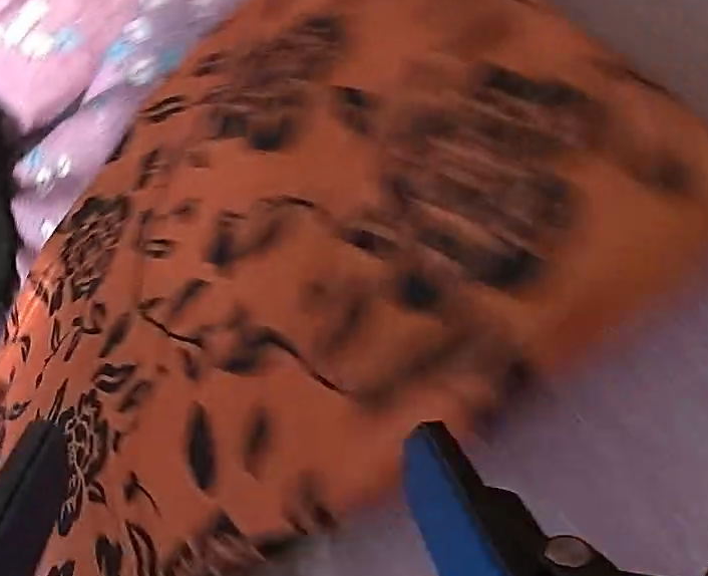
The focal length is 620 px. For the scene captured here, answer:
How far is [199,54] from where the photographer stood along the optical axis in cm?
30.6

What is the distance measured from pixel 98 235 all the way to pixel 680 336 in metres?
0.291

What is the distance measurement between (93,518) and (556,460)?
0.664ft

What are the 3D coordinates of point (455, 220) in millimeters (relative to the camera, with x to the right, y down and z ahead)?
(28, -18, 168)

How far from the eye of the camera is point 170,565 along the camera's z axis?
0.195m

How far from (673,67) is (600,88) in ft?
0.107

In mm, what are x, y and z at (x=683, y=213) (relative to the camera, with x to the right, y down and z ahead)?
(75, -15, 124)

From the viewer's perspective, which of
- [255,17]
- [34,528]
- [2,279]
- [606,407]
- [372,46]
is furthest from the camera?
[2,279]

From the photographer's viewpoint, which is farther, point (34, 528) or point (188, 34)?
point (188, 34)

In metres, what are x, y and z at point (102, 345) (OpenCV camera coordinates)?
(-0.121, 0.029, 0.281)

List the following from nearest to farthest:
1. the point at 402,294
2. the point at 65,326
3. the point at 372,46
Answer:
1. the point at 402,294
2. the point at 372,46
3. the point at 65,326

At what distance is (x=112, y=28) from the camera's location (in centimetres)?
44.0

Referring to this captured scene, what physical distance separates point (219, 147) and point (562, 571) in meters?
0.228

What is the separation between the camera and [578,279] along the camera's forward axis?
138mm

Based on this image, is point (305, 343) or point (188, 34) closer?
point (305, 343)

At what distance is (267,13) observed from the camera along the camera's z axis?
0.273 metres

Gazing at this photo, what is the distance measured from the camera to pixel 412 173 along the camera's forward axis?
0.608ft

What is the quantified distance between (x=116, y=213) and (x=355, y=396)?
205 mm

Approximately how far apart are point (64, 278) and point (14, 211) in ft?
0.667

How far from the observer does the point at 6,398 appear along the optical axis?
35.0 centimetres

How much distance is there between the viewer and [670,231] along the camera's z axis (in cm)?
12.6

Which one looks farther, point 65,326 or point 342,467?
point 65,326

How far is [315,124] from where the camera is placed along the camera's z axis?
8.77 inches
